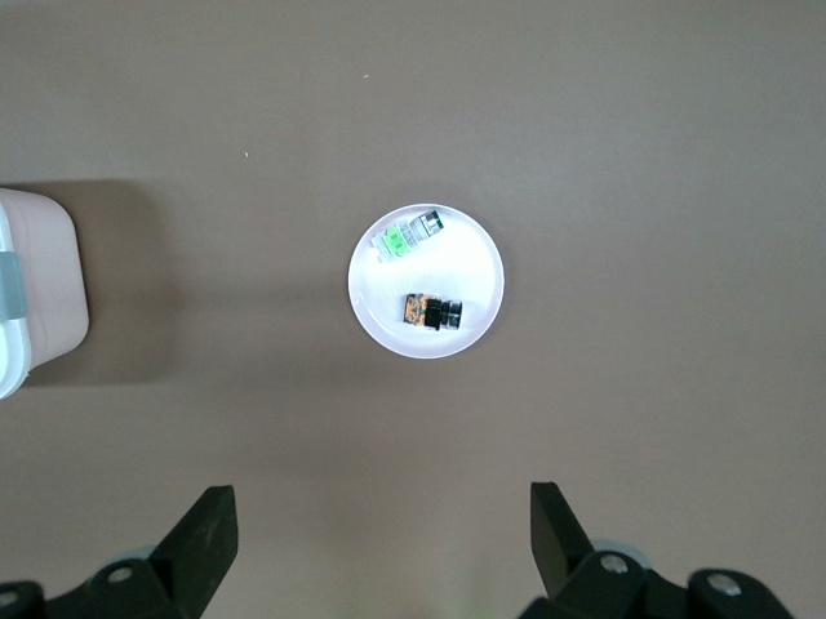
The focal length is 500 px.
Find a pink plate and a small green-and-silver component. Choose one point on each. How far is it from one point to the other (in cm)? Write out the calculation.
Pink plate: pixel (474, 272), depth ≈ 60.2 cm
Small green-and-silver component: pixel (409, 235), depth ≈ 57.3 cm
Gap across the image ≈ 8.7 cm
Depth gap = 60.2 − 57.3 = 2.9 cm
Distance = √(gap across the image² + depth gap²) = √(8.7² + 2.9²) = 9.2 cm
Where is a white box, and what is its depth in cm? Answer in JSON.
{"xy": [39, 292], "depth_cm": 52.7}
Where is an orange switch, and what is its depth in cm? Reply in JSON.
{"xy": [431, 311], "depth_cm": 59.8}
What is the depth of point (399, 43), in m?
0.565
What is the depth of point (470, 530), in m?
0.665
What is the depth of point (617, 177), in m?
0.581
